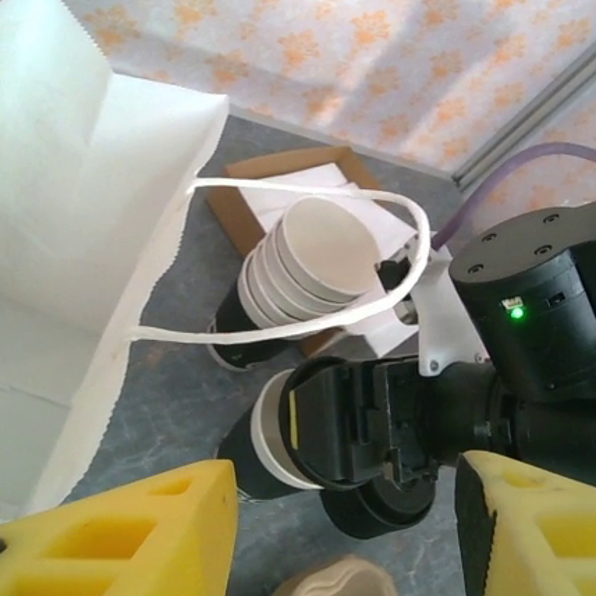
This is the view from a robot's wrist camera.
For the next grasp on the white paper bag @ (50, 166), shift left or shift right?
=> Left
How far ahead of the fingertips, in the direction they point, is the white paper bag?
=> About 22.4 centimeters
